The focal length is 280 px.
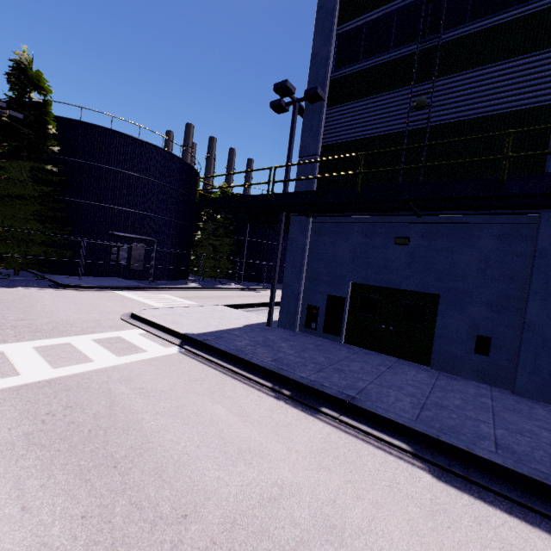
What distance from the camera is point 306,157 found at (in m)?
11.8

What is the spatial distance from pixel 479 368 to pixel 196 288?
2052 centimetres

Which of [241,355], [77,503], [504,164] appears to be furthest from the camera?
[241,355]

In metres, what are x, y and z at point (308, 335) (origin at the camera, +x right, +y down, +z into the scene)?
(1.36, 2.46, 11.34)

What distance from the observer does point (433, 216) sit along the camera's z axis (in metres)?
8.97

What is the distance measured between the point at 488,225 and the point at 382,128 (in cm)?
494

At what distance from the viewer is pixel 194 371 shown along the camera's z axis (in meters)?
7.09

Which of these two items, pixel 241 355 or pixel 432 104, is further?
pixel 432 104

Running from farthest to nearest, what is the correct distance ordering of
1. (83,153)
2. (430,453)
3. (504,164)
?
1. (83,153)
2. (504,164)
3. (430,453)

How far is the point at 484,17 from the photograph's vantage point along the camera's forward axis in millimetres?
8375

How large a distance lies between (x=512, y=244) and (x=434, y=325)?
3179 mm

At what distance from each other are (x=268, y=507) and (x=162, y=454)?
173cm

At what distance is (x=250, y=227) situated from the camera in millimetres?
39031

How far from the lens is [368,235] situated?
10.2 m

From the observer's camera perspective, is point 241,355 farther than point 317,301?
No

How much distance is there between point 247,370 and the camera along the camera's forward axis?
291 inches

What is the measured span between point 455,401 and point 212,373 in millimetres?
5962

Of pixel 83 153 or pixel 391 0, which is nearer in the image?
pixel 391 0

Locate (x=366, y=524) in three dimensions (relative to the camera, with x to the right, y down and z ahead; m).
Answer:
(1.09, 3.00, 3.31)

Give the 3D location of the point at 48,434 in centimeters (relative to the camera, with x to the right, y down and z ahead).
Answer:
(-344, 241, 418)

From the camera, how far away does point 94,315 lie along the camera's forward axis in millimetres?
11391

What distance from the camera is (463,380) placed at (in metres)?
8.13

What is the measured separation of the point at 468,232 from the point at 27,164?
2474cm
